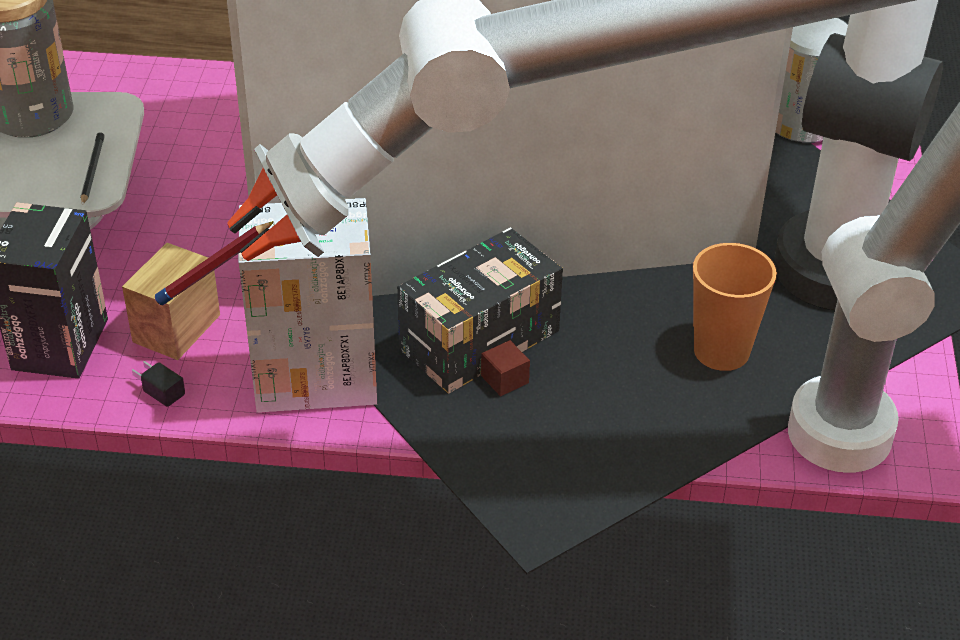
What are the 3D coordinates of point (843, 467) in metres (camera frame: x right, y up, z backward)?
(0.290, -0.118, -1.286)

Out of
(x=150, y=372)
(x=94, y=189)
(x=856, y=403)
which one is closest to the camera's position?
(x=856, y=403)

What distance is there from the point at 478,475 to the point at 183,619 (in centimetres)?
111.9

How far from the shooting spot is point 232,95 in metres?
1.67

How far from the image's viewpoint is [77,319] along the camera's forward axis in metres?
1.34

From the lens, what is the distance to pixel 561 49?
1.03 metres

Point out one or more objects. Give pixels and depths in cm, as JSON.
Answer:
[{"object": "block", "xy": [178, 315], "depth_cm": 135.9}, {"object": "cup", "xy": [729, 314], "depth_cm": 132.3}]

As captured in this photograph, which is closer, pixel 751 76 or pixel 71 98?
pixel 751 76

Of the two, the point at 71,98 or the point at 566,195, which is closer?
the point at 566,195

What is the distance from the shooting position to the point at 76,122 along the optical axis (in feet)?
4.97

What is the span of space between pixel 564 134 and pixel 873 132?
25.3 centimetres

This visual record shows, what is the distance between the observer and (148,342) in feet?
4.55

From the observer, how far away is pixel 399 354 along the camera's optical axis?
1.39 m

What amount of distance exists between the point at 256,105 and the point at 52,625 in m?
1.23

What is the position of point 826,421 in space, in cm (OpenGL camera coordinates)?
(27.6, -8.1, -128.7)

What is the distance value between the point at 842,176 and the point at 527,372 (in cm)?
31.4

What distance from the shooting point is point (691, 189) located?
1418 mm

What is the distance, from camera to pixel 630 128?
1.36 metres
